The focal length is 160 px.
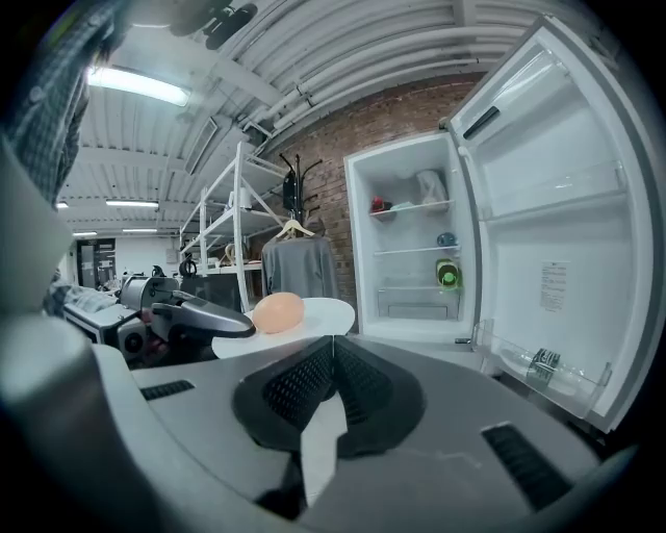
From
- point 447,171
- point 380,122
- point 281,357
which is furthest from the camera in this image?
point 380,122

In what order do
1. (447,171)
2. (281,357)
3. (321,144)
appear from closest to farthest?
(281,357)
(447,171)
(321,144)

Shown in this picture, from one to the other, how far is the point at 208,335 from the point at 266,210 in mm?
1392

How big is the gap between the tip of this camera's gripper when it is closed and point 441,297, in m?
0.678

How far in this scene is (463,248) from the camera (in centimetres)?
54.8

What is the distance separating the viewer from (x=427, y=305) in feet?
2.048

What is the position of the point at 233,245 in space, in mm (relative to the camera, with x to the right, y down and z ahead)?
(-825, -152, 1167)

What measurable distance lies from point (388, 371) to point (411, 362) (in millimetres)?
15

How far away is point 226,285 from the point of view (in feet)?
3.360

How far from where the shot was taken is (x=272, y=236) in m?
1.792

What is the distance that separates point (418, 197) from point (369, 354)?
973 millimetres

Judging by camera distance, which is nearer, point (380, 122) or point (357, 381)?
point (357, 381)

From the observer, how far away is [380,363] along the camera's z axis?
0.069 metres

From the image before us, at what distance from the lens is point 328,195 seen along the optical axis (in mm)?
1367

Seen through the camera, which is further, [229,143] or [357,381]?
[229,143]

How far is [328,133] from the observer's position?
132.1 centimetres

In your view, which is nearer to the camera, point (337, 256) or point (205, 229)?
point (337, 256)

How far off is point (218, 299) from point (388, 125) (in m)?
1.912

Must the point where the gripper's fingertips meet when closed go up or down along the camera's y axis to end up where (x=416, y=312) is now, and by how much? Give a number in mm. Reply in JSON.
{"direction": "down", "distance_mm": 170}

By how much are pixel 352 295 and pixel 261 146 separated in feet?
6.842

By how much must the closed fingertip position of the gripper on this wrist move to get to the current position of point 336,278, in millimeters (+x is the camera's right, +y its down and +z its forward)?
(21, 30, 768)

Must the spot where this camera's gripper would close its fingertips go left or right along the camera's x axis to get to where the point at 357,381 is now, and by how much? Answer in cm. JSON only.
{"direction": "right", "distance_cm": 2.0}

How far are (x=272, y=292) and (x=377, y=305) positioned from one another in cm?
63.1

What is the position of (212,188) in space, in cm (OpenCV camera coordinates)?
(-123.1, -75.9, 128.4)

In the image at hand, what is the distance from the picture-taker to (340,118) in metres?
1.229

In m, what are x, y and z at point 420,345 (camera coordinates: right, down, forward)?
(0.330, 0.310, 0.518)

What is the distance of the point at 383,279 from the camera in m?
0.919
